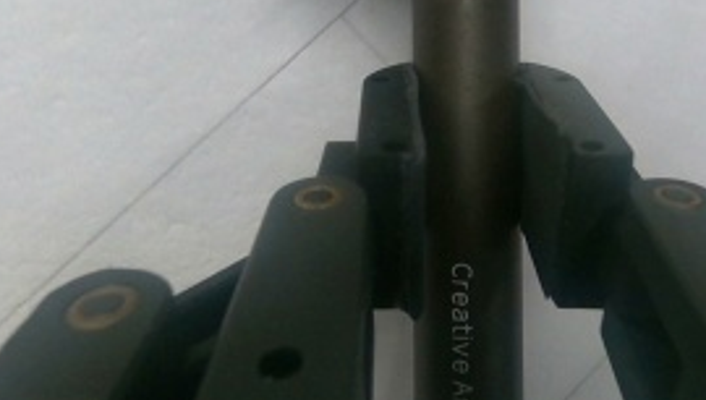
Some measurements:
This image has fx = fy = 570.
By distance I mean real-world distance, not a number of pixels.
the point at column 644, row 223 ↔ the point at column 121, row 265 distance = 10 cm
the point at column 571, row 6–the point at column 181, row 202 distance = 9 cm
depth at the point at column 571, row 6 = 12 cm
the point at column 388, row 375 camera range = 12 cm
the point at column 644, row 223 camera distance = 7 cm
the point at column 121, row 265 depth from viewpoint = 12 cm
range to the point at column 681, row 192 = 8 cm
